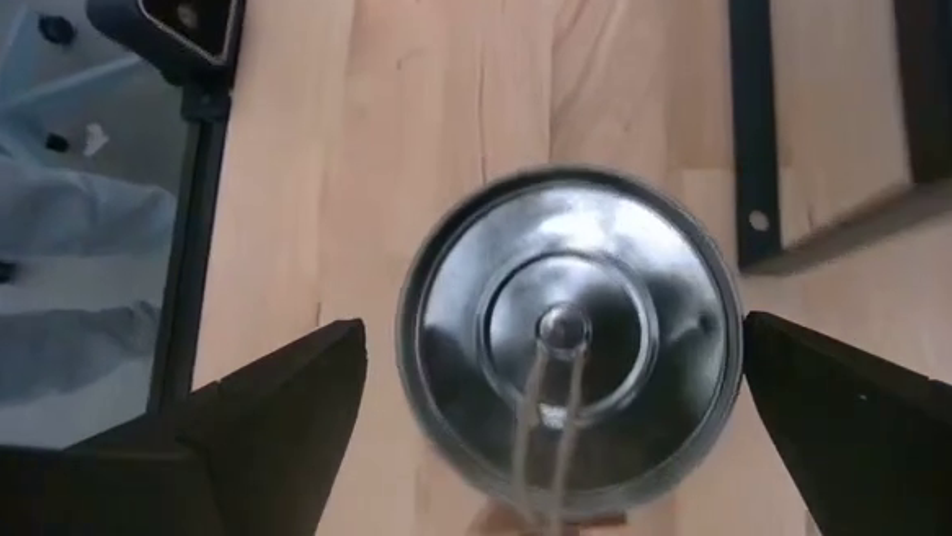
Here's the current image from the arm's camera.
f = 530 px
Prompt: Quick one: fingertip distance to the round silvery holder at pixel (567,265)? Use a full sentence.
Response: From the end effector fingertips to the round silvery holder at pixel (567,265) it is 0.017 meters.

